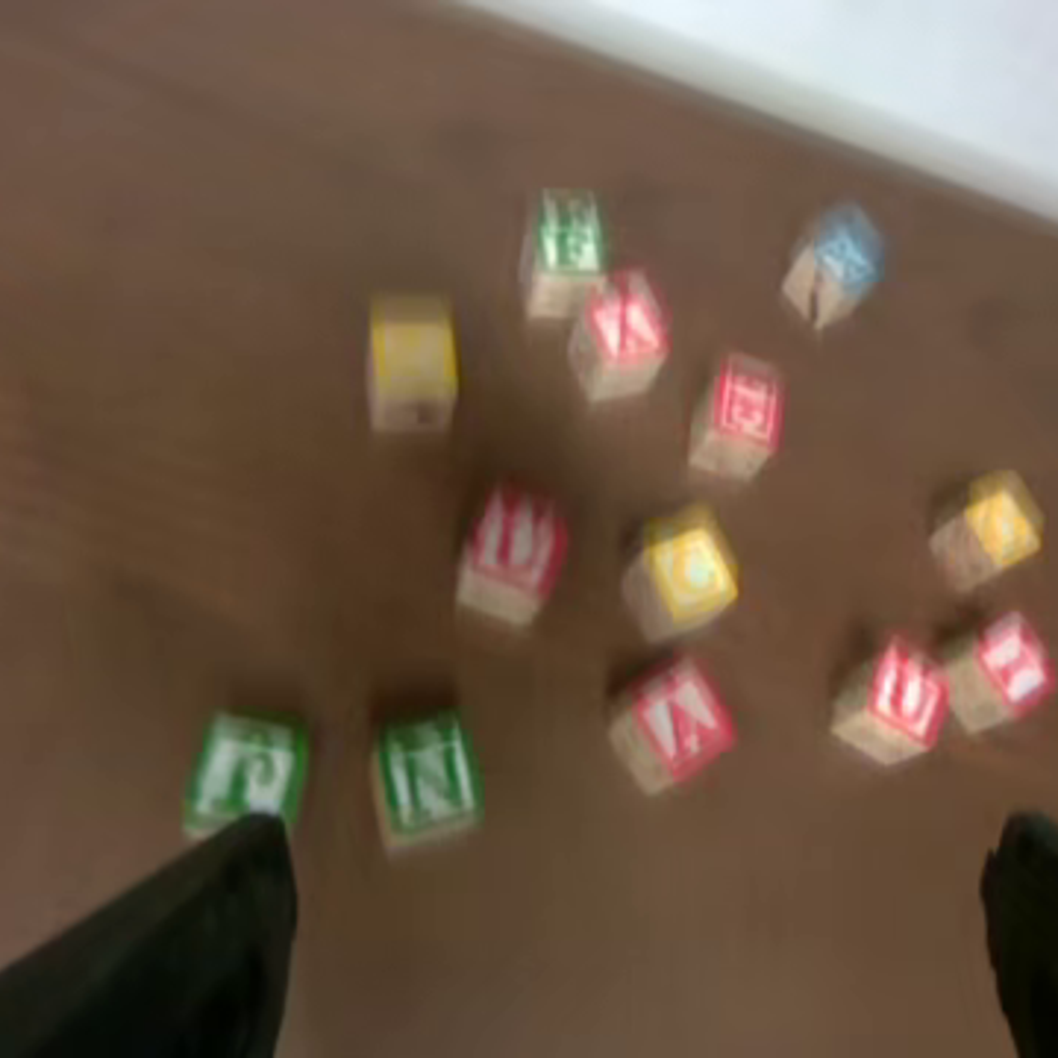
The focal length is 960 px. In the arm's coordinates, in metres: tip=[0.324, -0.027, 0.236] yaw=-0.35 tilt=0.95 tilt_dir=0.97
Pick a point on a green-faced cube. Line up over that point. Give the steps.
Green-faced cube: at (251, 765)
Spot straight below the gripper: (379, 948)
Error right in the picture ≈ -0.045 m
Error up in the picture ≈ 0.048 m
Picture right, in the arm's axes = (cos(yaw), sin(yaw)) = (cos(-0.35), sin(-0.35)) = (0.939, -0.343)
Picture up, in the arm's axes = (-sin(yaw), cos(yaw)) = (0.343, 0.939)
Move = error right * picture right + error up * picture up = -0.045 * (0.939, -0.343) + 0.048 * (0.343, 0.939) = (-0.026, 0.061) m
New position = tip + move = (0.324, -0.027) + (-0.026, 0.061) = (0.298, 0.034) m
Distance to move = sqrt((-0.026)^2 + 0.061^2) = 0.066 m
Lined up already (within 0.02 m)? 0.066 >= 0.02, so no
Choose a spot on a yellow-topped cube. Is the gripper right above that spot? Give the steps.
Yellow-topped cube: at (412, 339)
Spot straight below the gripper: (379, 948)
Error right in the picture ≈ -0.015 m, after correcting for the viewing angle (in raw pixels, the point is right of the landing spot)
Error up in the picture ≈ 0.210 m
Picture right, in the arm's axes = (cos(yaw), sin(yaw)) = (cos(-0.35), sin(-0.35)) = (0.939, -0.343)
Picture up, in the arm's axes = (-sin(yaw), cos(yaw)) = (0.343, 0.939)
Move = error right * picture right + error up * picture up = -0.015 * (0.939, -0.343) + 0.210 * (0.343, 0.939) = (0.058, 0.202) m
New position = tip + move = (0.324, -0.027) + (0.058, 0.202) = (0.382, 0.175) m
Distance to move = sqrt(0.058^2 + 0.202^2) = 0.210 m
Lined up (within 0.02 m)? 0.210 >= 0.02, so no
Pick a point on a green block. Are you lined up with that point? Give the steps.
Green block: at (571, 239)
Spot straight below the gripper: (379, 948)
Error right in the picture ≈ 0.044 m
Error up in the picture ≈ 0.276 m
Picture right, in the arm's axes = (cos(yaw), sin(yaw)) = (cos(-0.35), sin(-0.35)) = (0.939, -0.343)
Picture up, in the arm's axes = (-sin(yaw), cos(yaw)) = (0.343, 0.939)
Move = error right * picture right + error up * picture up = 0.044 * (0.939, -0.343) + 0.276 * (0.343, 0.939) = (0.136, 0.244) m
New position = tip + move = (0.324, -0.027) + (0.136, 0.244) = (0.460, 0.217) m
Distance to move = sqrt(0.136^2 + 0.244^2) = 0.279 m
Lined up (within 0.02 m)? 0.279 >= 0.02, so no
